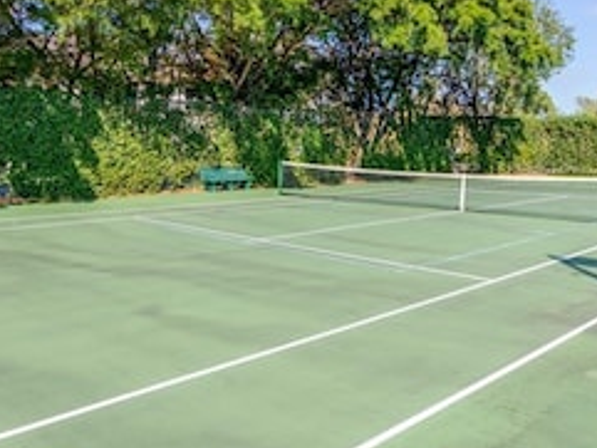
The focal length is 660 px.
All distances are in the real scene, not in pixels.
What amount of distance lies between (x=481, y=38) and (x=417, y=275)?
2021cm

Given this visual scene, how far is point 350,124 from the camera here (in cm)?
2803

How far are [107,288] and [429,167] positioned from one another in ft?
84.6

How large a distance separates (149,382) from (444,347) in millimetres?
2472

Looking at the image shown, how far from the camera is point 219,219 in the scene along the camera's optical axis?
565 inches

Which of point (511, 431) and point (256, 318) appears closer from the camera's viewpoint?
point (511, 431)

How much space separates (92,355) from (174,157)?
616 inches

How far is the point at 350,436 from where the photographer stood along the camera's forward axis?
4144mm

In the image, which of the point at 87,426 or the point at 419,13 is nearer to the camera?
the point at 87,426

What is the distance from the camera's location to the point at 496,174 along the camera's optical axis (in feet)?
112

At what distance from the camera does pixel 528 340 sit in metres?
6.03

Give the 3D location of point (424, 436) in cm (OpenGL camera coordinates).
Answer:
(75, -125, -416)

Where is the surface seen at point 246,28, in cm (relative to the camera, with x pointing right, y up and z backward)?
(-152, 574, -1863)

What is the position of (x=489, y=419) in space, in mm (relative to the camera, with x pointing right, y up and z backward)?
(1211, -1217, -4406)

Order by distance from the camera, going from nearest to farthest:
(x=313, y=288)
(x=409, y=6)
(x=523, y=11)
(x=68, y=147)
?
(x=313, y=288)
(x=68, y=147)
(x=409, y=6)
(x=523, y=11)

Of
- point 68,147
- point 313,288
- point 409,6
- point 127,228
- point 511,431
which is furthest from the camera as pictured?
point 409,6

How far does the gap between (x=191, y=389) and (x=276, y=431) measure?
2.92ft

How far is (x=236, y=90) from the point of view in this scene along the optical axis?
935 inches

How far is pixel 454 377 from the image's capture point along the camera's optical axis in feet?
16.8

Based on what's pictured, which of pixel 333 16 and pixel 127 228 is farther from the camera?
pixel 333 16

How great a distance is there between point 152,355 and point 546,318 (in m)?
3.84

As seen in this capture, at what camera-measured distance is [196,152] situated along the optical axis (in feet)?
70.2

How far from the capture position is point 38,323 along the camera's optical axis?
6.42 metres
